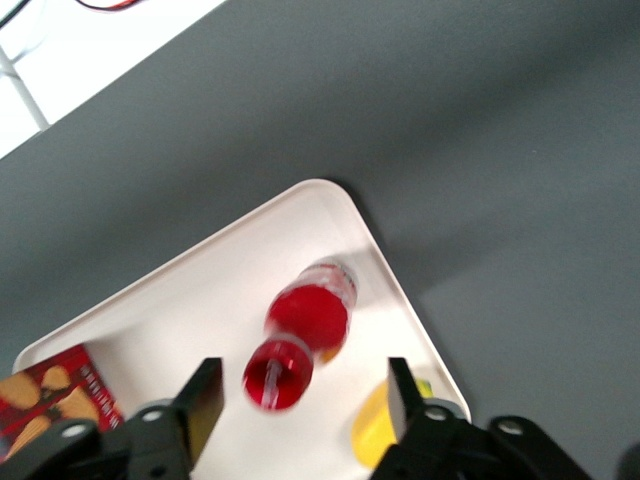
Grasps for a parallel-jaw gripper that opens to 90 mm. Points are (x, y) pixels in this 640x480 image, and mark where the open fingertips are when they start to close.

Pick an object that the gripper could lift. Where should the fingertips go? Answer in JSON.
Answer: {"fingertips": [[241, 331], [334, 378]]}

